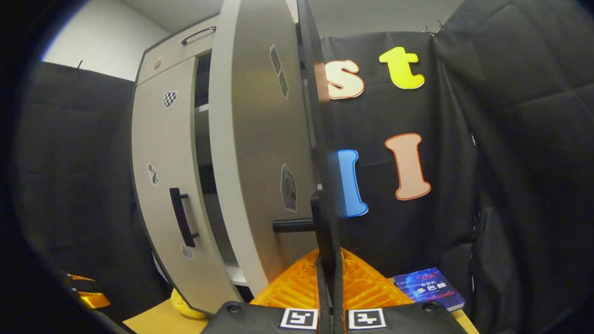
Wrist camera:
(1) Find the distance between pixel (196, 227) and the camera. (in m)
Solution: Looks like 0.406m.
(2) Please tell me the depth of pixel (378, 299) as seen from the camera. (in m)
Solution: The camera is 0.078m from pixel (378, 299).
(3) What's the depth to the blue box near (428, 288)? (in m)
Solution: It's roughly 0.467m from the lens.
